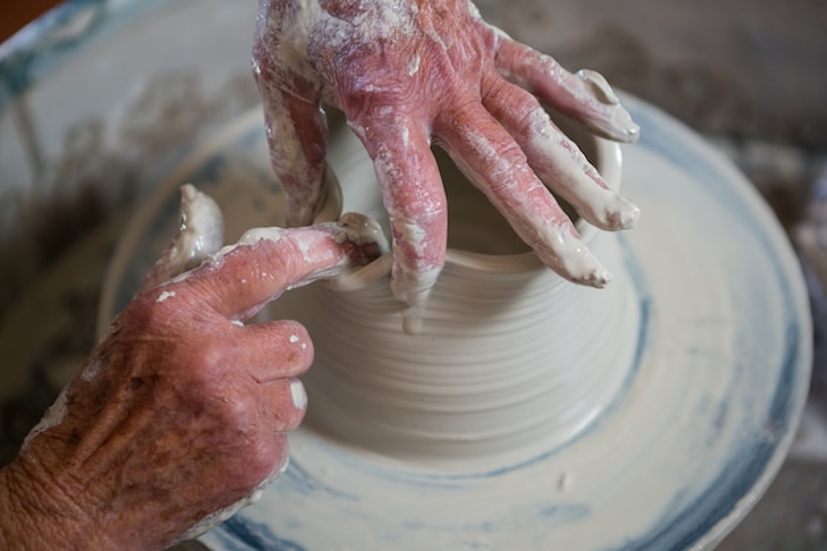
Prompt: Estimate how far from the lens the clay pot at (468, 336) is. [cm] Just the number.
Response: 61.5

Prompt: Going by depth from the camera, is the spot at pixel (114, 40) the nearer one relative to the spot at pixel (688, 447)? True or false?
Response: false

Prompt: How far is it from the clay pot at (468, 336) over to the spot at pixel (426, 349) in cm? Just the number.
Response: 2.0

